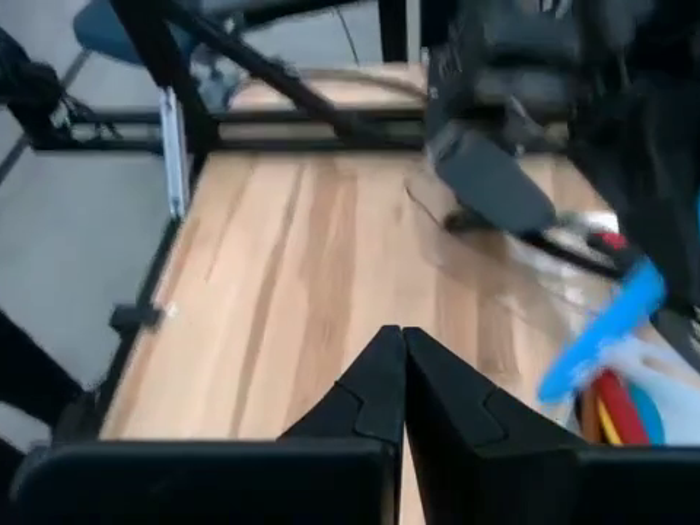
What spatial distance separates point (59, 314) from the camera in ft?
5.50

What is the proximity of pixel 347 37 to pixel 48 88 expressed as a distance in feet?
1.50

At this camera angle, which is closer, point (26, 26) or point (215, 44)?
point (215, 44)

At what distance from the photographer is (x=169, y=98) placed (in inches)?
23.26

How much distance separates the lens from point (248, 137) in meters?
0.67

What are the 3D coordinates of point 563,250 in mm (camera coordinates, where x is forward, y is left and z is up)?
(442, -201, 12)

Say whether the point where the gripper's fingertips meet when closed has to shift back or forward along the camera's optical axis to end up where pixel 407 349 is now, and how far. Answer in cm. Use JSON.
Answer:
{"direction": "back", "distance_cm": 1.9}

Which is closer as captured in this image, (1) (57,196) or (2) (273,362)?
(2) (273,362)

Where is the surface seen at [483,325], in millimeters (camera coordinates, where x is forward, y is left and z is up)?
(481, -136, -65)

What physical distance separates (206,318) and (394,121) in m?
0.35

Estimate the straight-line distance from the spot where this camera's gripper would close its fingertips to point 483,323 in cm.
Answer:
39.6

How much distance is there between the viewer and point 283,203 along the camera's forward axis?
608 mm

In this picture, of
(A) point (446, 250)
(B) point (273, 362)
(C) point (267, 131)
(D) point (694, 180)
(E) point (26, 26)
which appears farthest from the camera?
(E) point (26, 26)

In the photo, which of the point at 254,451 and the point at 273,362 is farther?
the point at 273,362

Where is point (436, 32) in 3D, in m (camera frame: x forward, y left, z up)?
(0.741, -0.136, 0.360)

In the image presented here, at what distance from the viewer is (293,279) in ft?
1.78

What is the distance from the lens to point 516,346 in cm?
46.4

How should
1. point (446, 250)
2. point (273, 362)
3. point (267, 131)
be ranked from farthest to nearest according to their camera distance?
point (267, 131)
point (446, 250)
point (273, 362)

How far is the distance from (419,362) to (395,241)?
472 millimetres

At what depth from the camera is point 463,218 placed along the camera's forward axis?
0.55 metres

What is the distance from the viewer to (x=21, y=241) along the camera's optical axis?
1.89 m

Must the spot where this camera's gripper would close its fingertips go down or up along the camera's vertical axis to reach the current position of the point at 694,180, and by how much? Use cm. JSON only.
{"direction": "up", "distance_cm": 5.1}

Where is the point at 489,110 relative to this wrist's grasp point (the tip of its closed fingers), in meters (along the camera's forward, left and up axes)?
(0.091, -0.047, 0.083)

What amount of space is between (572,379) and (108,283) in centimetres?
176.7

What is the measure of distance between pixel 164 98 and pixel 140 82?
206.0 centimetres

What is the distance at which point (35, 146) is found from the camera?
0.72 meters

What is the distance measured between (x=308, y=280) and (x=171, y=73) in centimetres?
29.8
